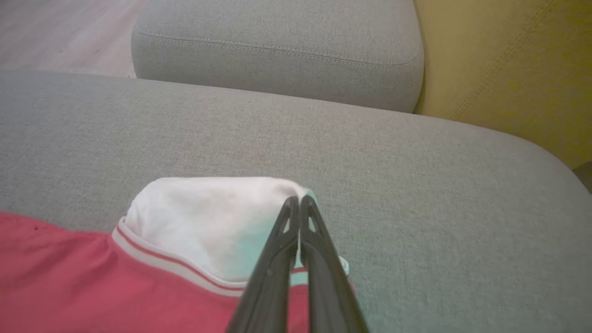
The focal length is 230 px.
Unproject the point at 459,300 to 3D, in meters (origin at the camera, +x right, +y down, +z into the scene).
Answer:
(0.117, 0.083, 0.160)

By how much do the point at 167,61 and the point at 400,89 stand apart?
428mm

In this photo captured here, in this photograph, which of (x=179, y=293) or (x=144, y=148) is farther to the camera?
(x=144, y=148)

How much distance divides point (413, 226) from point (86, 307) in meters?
0.24

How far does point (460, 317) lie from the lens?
0.15 m

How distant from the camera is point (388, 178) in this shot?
0.21 m

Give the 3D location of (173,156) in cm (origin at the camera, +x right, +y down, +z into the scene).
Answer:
(-11.5, -2.7, 21.2)

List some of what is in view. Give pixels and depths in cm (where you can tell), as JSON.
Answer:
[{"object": "white sleeve", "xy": [207, 218]}, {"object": "yellow cushion", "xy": [509, 70], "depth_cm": 28.8}, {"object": "grey cushion", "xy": [278, 46], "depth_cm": 38.3}]

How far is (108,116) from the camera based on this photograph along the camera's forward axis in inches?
9.50

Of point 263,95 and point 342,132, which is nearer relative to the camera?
point 342,132

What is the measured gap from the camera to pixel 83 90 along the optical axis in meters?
0.27

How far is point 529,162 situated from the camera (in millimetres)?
242

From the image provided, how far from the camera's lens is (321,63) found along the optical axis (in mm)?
384

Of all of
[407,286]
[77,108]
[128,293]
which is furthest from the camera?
[77,108]

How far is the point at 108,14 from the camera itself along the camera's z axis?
1.11 m

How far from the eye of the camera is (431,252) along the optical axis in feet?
0.58

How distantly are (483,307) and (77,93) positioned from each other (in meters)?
0.46

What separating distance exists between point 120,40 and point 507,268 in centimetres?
144.2
